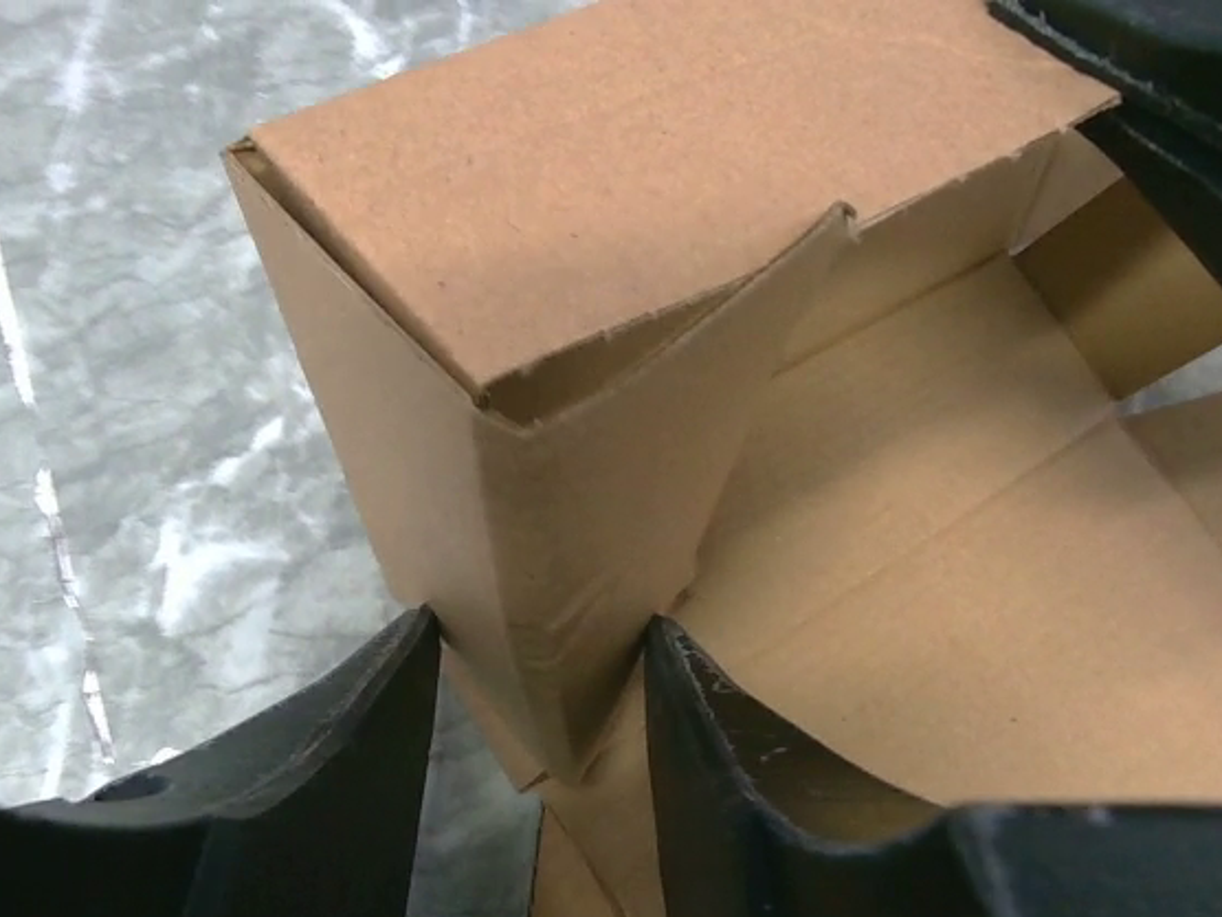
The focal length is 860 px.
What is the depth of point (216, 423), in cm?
17.0
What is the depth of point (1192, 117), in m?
0.10
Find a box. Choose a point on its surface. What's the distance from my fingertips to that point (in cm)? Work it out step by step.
Where the fingertips would meet: pixel (540, 635), depth ≈ 14.9 cm
Box: pixel (550, 247), depth ≈ 8.9 cm
Ahead = object depth - fingertip depth = 8.9 - 14.9 = -6.0 cm
Right of the fingertips ≈ 0.3 cm
Down from the fingertips ≈ -4.7 cm
Straight-line distance = √(ahead² + right² + down²) = √((-6.0)² + 0.3² + (-4.7)²) = 7.6 cm
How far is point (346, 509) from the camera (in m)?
0.17
